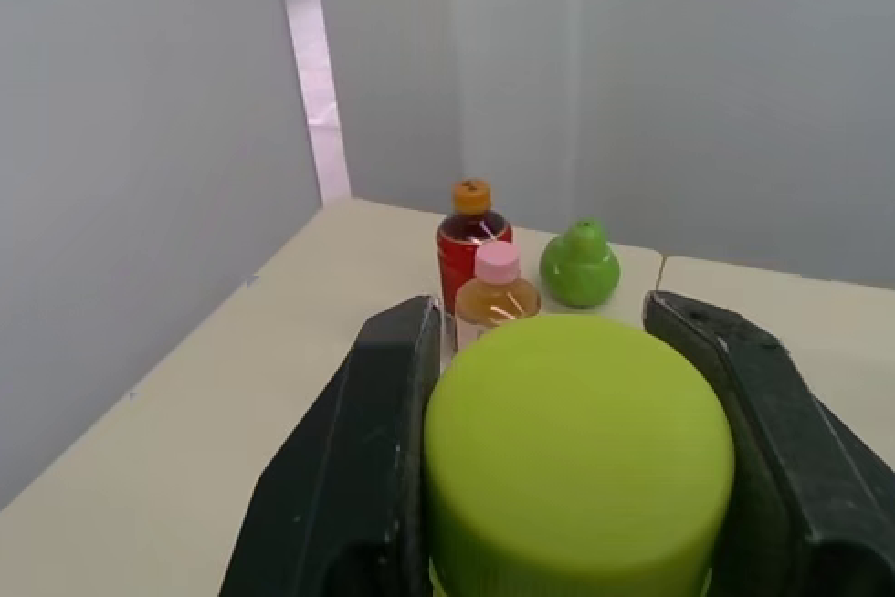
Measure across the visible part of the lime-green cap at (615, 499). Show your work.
Actual span ≈ 2.8 cm
Edge pixels: (430, 499), (729, 499)
Span in pixels = 729 - 430 = 299 px
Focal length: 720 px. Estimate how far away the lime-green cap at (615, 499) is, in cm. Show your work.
Depth = focal length * actual span / span in pixels = 720 * 2.8 / 299 = 6.7 cm
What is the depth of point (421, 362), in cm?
7.7
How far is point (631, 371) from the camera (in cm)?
7.6
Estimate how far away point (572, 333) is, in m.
0.081
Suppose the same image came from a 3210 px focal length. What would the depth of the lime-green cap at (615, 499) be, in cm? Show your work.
Depth = focal length * actual span / span in pixels = 3210 * 2.8 / 299 = 30.1 cm
